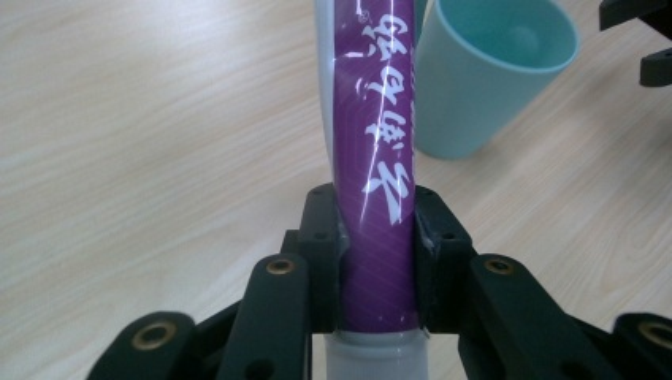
Please tell me the depth of the tube located at (374, 149) as seen from the camera.
8.5 cm
Please tell me the depth of point (476, 290) as seen from the camera.
6.8 cm
Please tell me the depth of point (227, 184) as seen from the camera.
23.6 cm
Please tell me the depth of point (544, 228) as seen from the camera.
25.8 cm
Please tell me the depth of point (458, 103) as seen from the camera.
21.2 cm
Please tell me the depth of point (221, 159) as seen from the camera.
24.4 cm
I'd like the distance from the camera to point (159, 186).
22.9 cm
